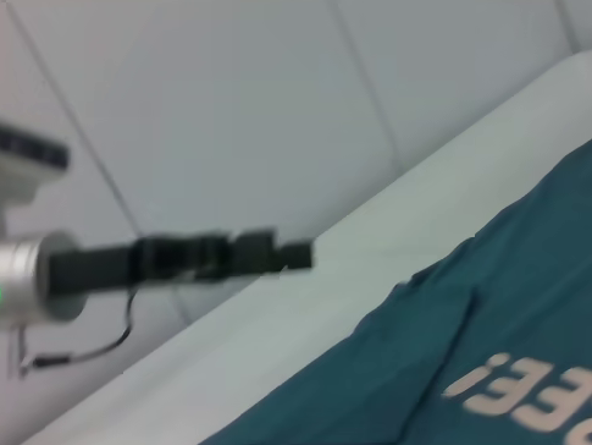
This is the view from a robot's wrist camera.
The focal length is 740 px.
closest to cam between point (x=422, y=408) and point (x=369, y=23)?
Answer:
point (x=422, y=408)
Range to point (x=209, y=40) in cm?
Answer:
approximately 98 cm
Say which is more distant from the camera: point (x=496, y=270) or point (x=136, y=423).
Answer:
point (x=136, y=423)
